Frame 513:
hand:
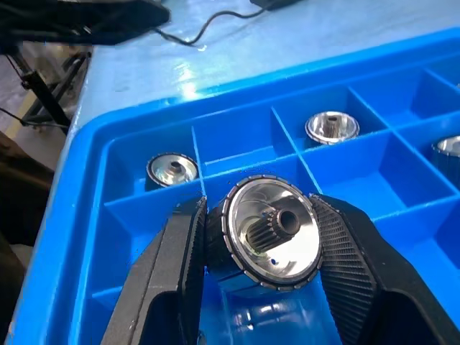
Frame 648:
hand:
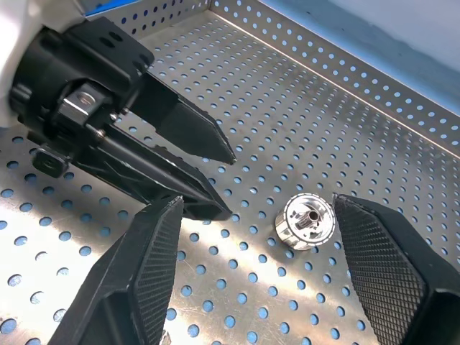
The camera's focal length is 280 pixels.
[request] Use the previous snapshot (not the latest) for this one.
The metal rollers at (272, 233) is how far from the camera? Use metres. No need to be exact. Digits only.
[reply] 0.08
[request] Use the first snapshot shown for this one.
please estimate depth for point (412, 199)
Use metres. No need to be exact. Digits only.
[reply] 0.16
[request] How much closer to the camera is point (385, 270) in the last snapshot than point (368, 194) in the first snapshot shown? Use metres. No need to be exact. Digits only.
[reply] 0.10
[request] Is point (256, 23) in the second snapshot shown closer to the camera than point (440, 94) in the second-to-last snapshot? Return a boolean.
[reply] false
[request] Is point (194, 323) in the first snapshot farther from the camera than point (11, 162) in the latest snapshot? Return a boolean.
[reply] false
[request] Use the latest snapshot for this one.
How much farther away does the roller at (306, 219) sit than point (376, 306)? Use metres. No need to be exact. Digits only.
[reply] 0.15
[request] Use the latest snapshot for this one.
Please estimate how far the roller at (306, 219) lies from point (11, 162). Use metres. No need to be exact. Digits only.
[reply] 0.22
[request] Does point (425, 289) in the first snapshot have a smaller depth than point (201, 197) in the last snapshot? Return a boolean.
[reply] true
